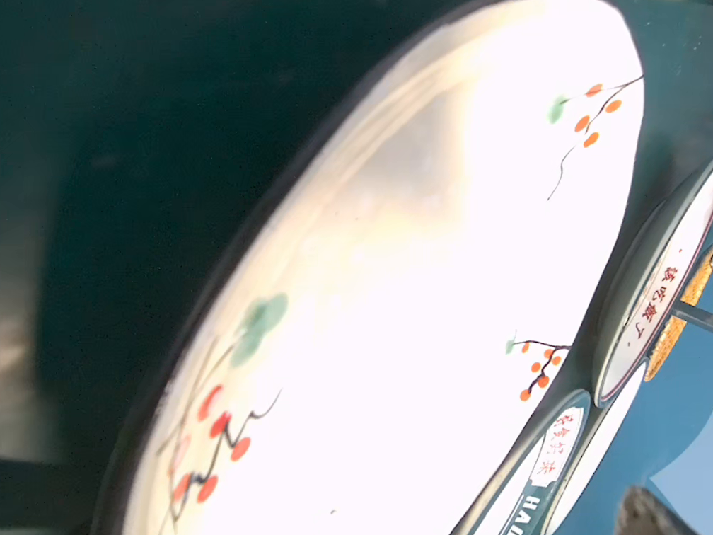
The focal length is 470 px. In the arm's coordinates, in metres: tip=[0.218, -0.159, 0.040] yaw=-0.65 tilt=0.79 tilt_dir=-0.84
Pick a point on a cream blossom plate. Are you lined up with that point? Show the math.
Cream blossom plate: pixel (351, 389)
Spot straight below the gripper: (292, 431)
Offset right in the image: about 0.020 m
Offset up in the image: about -0.006 m, ignoring height (the point only appears above the landing spot because of the viewpoint)
Image right, in the arm's axes = (cos(yaw), sin(yaw)) = (cos(-0.65), sin(-0.65)) = (0.796, -0.605)
Image up, in the arm's axes = (-sin(yaw), cos(yaw)) = (0.605, 0.796)
Move = offset right * image right + offset up * image up = 0.020 * (0.796, -0.605) + (-0.006) * (0.605, 0.796) = (0.012, -0.017) m
New position = tip + move = (0.218, -0.159) + (0.012, -0.017) = (0.230, -0.176) m
Length of the move = sqrt(0.012^2 + (-0.017)^2) = 0.021 m
Lined up (within 0.02 m)? 0.021 >= 0.02, so no
